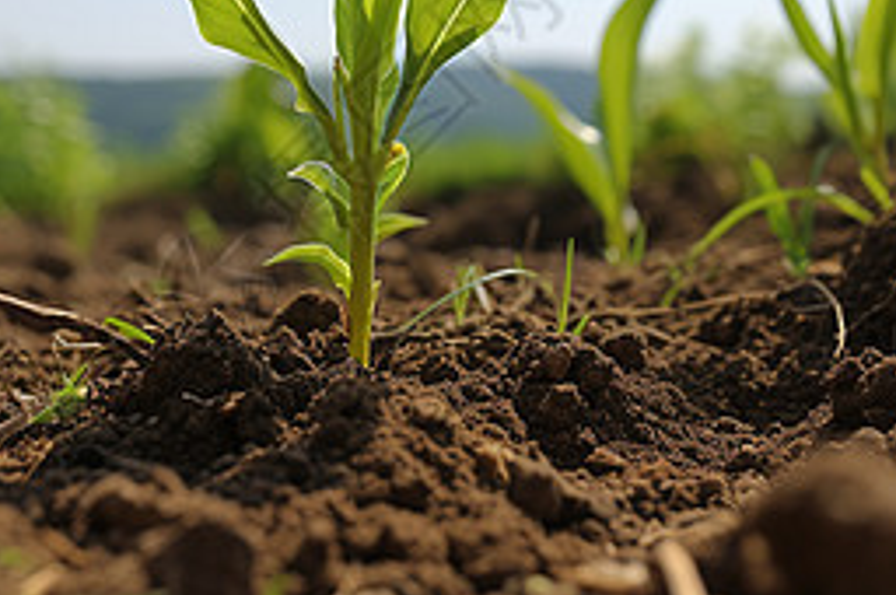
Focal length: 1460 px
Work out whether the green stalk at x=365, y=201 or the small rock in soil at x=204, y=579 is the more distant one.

The green stalk

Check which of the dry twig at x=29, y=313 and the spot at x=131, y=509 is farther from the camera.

The dry twig at x=29, y=313

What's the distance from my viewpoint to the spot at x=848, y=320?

Around 19 in

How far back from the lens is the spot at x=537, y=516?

Around 13 in

